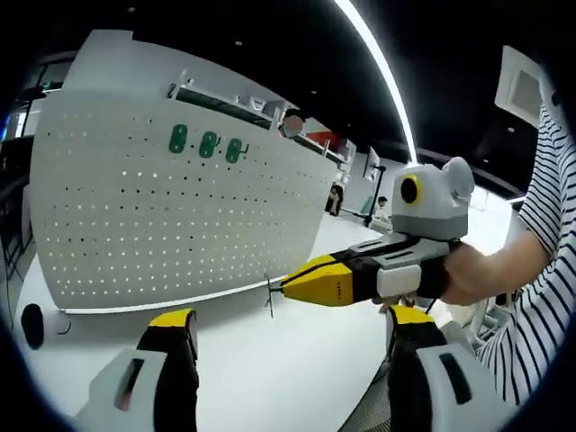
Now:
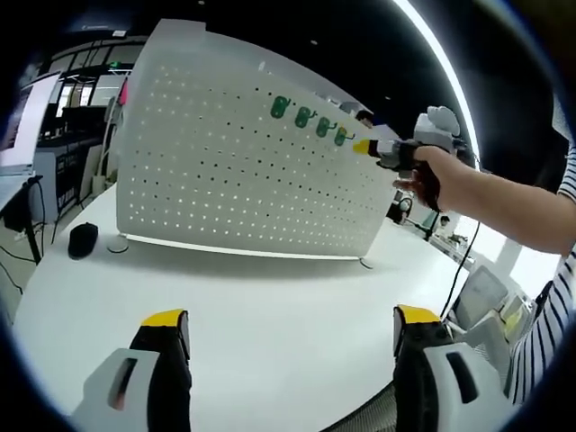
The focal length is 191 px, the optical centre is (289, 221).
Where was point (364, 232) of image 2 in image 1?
[299, 248]
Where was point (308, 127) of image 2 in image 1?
[215, 155]
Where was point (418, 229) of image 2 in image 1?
[356, 216]
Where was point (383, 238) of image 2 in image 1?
[322, 238]
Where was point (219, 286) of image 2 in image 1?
hidden
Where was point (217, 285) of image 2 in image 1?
hidden
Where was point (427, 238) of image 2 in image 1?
[366, 224]
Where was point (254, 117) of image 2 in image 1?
[152, 158]
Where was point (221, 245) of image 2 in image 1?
[154, 301]
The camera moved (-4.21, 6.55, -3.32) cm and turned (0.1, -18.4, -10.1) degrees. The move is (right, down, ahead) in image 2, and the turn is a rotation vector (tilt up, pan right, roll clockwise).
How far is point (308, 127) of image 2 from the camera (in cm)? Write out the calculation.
Match in image 1: (215, 155)
Lens distortion: too large to triangulate
Depth by eye ≈ 34.4 cm
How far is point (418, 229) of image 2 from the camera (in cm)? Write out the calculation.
Match in image 1: (356, 216)
Lens distortion: too large to triangulate
Depth by eye ≈ 183.3 cm
